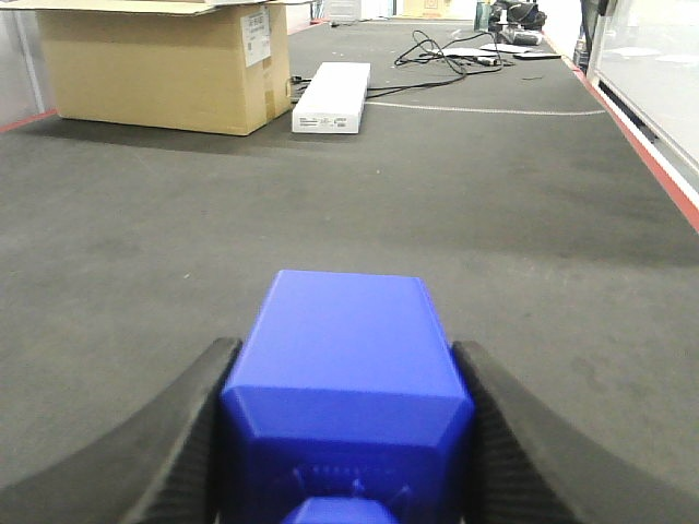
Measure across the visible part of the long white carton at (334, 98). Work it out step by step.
True size ≈ 14.7 cm
Opposite edges: (299, 98), (365, 98)
Size in pixels = 365 - 299 = 66 px
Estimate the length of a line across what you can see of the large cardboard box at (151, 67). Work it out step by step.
True size ≈ 51.3 cm
Opposite edges: (46, 67), (288, 67)
Size in pixels = 288 - 46 = 242 px
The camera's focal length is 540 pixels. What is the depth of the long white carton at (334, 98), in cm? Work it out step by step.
Distance = focal length * true size / size in pixels = 540 * 14.7 / 66 = 120.3 cm
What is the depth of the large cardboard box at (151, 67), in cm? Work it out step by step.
Distance = focal length * true size / size in pixels = 540 * 51.3 / 242 = 114.5 cm
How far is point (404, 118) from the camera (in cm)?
124.5
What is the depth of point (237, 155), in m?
1.003
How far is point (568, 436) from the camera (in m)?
0.086
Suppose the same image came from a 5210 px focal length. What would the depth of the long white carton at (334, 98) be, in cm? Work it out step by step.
Distance = focal length * true size / size in pixels = 5210 * 14.7 / 66 = 1160.4 cm
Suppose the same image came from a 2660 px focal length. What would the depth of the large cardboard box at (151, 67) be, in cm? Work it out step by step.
Distance = focal length * true size / size in pixels = 2660 * 51.3 / 242 = 563.9 cm
